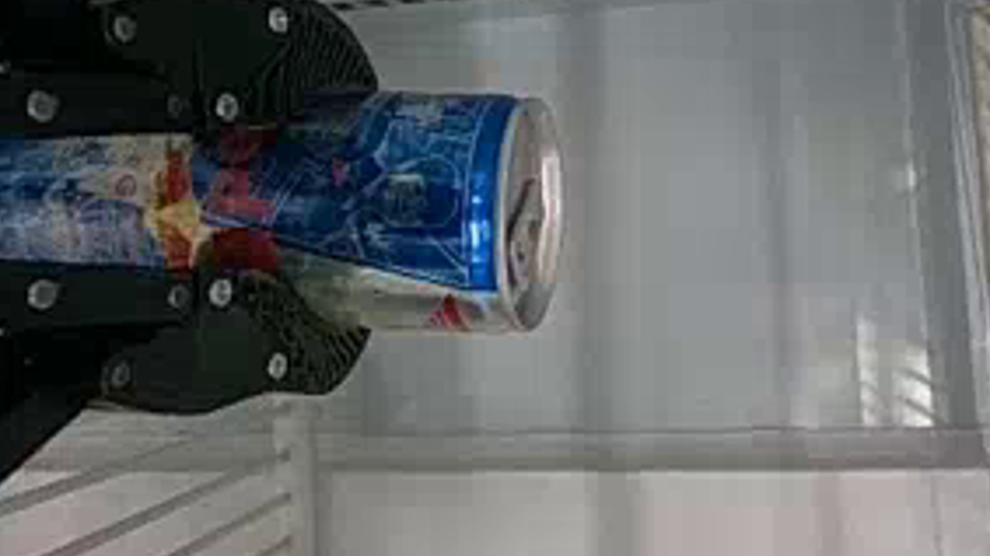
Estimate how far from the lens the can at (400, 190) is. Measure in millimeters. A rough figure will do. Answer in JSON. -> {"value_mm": 158}
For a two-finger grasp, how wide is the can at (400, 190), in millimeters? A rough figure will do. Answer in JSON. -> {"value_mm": 51}
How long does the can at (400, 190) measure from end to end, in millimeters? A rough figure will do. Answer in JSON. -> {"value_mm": 78}
